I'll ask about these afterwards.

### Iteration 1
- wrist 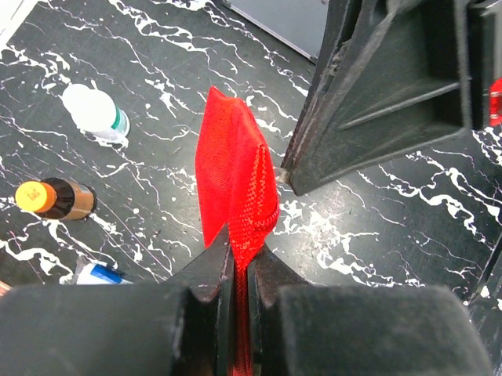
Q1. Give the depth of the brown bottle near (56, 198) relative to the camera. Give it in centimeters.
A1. Depth: 30.1 centimeters.


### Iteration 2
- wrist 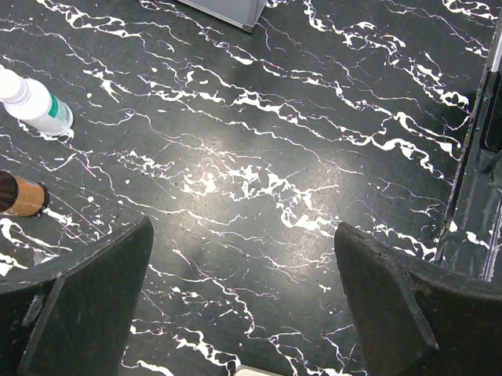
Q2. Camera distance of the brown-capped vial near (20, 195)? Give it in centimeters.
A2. Maybe 31.8 centimeters.

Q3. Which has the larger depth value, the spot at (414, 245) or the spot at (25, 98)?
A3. That's the spot at (414, 245).

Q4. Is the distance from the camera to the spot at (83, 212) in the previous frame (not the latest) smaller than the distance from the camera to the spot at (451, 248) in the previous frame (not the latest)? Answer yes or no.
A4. Yes


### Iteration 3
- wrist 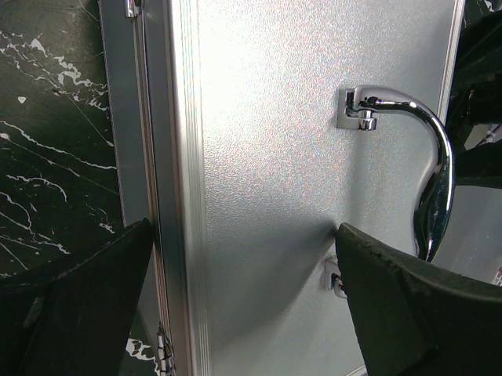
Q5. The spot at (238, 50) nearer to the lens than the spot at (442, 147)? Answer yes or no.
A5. Yes

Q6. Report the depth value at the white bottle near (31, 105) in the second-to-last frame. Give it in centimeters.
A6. It's about 31.7 centimeters away.

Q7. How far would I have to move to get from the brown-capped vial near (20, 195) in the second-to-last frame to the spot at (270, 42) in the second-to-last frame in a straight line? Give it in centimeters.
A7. ~36.4 centimeters

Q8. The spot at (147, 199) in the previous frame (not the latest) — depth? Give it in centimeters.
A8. 38.5 centimeters.

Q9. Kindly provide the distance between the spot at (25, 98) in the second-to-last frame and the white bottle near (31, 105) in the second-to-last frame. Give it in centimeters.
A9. The distance is about 1.1 centimeters.

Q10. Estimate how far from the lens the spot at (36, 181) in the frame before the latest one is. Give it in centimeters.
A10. Depth: 37.5 centimeters.

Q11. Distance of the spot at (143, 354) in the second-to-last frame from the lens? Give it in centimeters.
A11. Close to 35.7 centimeters.

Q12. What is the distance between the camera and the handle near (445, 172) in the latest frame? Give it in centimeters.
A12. 13.3 centimeters, roughly.

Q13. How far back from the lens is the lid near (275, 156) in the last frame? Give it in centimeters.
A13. Roughly 12.1 centimeters.

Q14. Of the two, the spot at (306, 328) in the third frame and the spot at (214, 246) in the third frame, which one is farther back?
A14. The spot at (306, 328) in the third frame sits farther back.

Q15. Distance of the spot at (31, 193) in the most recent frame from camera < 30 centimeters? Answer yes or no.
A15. Yes

